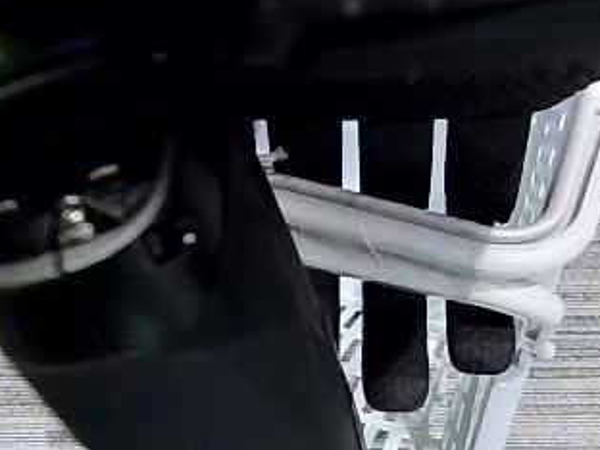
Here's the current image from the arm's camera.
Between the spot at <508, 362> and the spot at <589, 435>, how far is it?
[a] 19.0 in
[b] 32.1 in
a
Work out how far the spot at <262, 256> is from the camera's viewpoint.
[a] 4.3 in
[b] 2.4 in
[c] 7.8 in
b
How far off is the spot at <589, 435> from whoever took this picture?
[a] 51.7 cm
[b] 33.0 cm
a
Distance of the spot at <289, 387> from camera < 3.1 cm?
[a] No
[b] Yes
a
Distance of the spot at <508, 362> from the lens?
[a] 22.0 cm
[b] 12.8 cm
b
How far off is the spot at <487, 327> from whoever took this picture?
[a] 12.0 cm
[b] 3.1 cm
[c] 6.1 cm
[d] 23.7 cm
a
